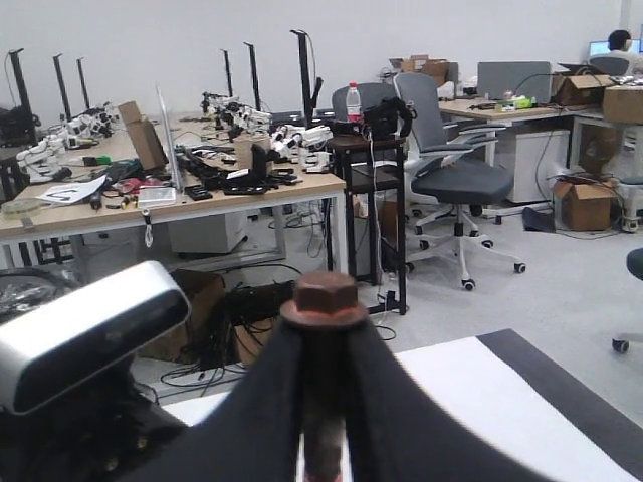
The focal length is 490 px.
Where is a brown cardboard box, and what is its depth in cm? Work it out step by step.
Position in the image: (624, 99)
Opposite edges: (622, 86), (622, 123)
Size in the image = 123 - 86 = 37 px
True size ≈ 21.0 cm
Distance = focal length · true size / size in the image = 490 · 21.0 / 37 = 278.1 cm
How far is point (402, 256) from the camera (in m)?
2.314
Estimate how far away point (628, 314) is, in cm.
216.0
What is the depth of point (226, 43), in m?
3.894
